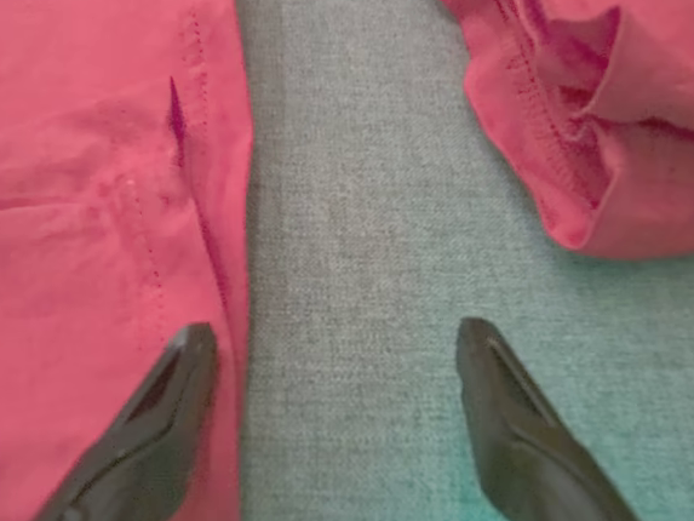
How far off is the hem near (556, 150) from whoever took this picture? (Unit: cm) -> Depth: 13.7 centimeters.
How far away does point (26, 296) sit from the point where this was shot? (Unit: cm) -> Around 11.5 centimeters.
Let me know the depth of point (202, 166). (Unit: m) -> Looks like 0.130 meters.
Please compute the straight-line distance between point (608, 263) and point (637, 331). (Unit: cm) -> About 1.6 centimeters.
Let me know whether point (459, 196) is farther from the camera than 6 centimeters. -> Yes
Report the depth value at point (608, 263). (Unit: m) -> I'd say 0.131 meters.
